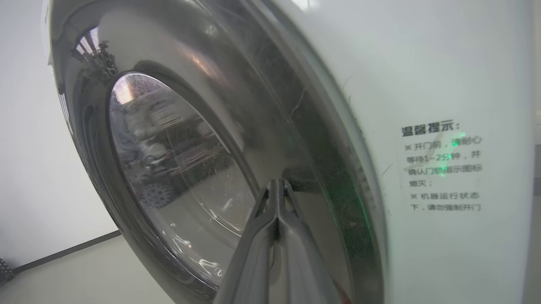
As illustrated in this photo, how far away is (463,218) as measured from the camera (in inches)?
3.33

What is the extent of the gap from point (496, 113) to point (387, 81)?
39mm

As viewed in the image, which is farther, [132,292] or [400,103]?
[132,292]

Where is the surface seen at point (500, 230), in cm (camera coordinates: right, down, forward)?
(9.6, 3.3, 8.1)

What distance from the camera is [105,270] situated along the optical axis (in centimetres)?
98.6

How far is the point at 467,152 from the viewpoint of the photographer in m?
0.078

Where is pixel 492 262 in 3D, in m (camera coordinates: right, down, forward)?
(0.099, 0.049, 0.087)

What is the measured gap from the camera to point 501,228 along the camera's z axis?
0.265ft

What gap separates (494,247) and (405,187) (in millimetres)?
45

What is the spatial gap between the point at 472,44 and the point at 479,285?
10.8 cm

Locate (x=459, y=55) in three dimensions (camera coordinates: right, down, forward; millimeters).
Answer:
(68, -35, 72)

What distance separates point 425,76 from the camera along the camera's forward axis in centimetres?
8.0

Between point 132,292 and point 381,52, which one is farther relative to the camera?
point 132,292

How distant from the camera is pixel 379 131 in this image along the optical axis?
9.2cm

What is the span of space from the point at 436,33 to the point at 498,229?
0.084 metres

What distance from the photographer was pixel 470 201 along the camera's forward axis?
8.2 cm

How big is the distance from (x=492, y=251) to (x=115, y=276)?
1290 millimetres

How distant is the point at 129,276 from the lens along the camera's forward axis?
2.959ft

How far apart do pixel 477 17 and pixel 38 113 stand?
1504 mm

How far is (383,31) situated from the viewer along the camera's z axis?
82mm
